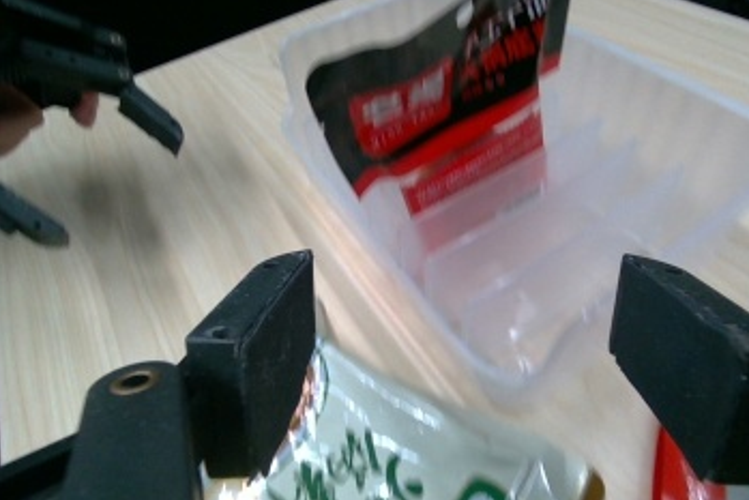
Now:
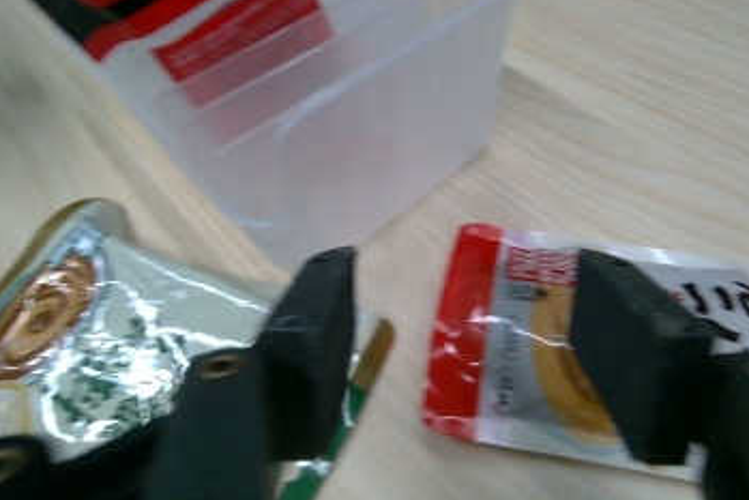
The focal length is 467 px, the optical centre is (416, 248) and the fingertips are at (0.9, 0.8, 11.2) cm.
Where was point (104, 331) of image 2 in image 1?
[321, 437]
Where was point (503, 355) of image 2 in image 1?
out of view
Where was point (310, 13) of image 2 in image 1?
[532, 151]
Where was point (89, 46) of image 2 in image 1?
[356, 184]
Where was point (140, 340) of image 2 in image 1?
[355, 452]
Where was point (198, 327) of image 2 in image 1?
[410, 447]
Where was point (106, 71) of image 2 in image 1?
[362, 206]
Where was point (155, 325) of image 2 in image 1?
[368, 438]
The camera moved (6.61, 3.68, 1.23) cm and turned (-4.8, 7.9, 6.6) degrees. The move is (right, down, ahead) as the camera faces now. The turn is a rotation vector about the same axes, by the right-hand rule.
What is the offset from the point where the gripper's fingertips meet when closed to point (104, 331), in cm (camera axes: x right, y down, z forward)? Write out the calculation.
Same point in image 1: (321, 437)
Lens distortion: small
Without the rotation = (321, 437) rotated by (4.8, -7.9, -6.6) degrees = (276, 412)
Shift in x = 276 − 104 = 172 px
Pixels from centre = 276 − 416 = -140 px
Depth = (focal length × move right − pixels from centre × move ahead) ÷ shift = (467 × 6.61 − (-140) × 1.23) ÷ 172 = (3086.87 − (-172.2)) ÷ 172 = 3259.07 ÷ 172 = 18.9 cm
Right of the camera ≈ -12.8 cm
Down from the camera ≈ 3.4 cm
From the fingertips = (right, down, depth) − fingertips = (-12.8, 3.4, 18.9) − (0.9, 0.8, 11.2) = (-13.7, 2.6, 7.7) cm
Between the fingers? no
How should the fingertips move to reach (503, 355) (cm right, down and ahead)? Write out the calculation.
Same point in image 1: out of view, so can't triangulate
Estimated depth ≈ 16.5 cm
Right of the camera = (x − centre x) × depth ÷ focal length = (503 − 416) × 16.5 ÷ 467 = 3.1 cm
Down from the camera = (y − centre y) × depth ÷ focal length = (355 − 248) × 16.5 ÷ 467 = 3.8 cm
From the fingertips = (right, down, depth) − fingertips = (3.1, 3.8, 16.5) − (0.9, 0.8, 11.2) = (2.2, 3.0, 5.3) cm
Between the fingers? no
